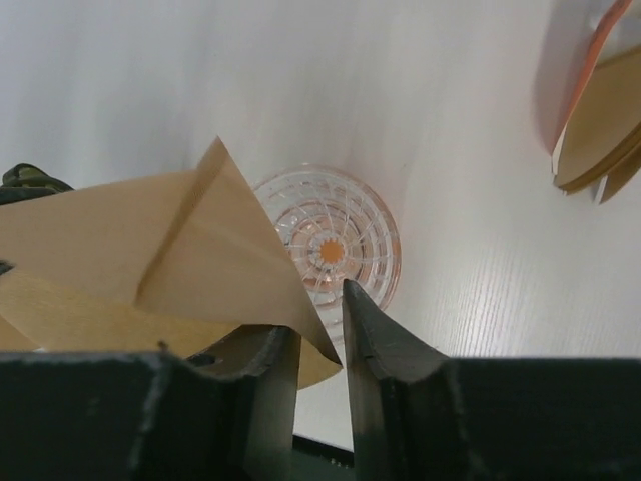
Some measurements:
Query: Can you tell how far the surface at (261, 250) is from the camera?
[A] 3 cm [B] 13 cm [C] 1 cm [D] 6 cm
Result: B
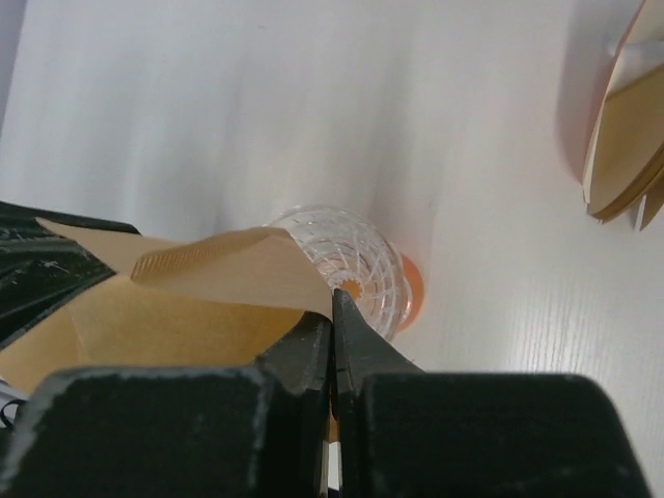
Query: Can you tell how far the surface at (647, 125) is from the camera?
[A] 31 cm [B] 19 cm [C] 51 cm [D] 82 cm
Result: A
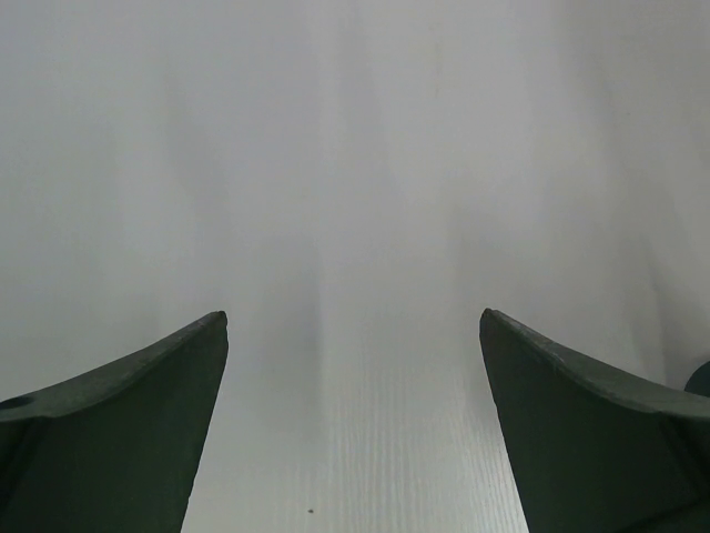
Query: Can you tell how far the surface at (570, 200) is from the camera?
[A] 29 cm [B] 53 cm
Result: A
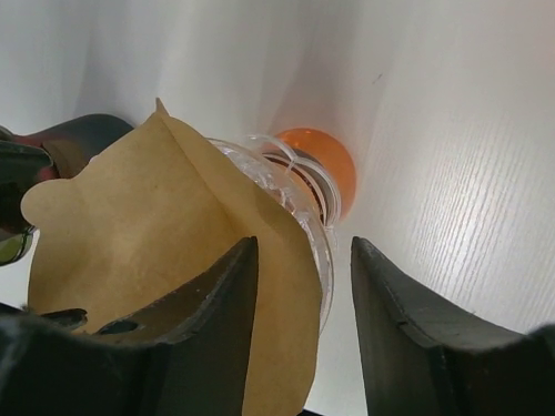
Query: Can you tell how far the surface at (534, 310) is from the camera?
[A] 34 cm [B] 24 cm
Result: A
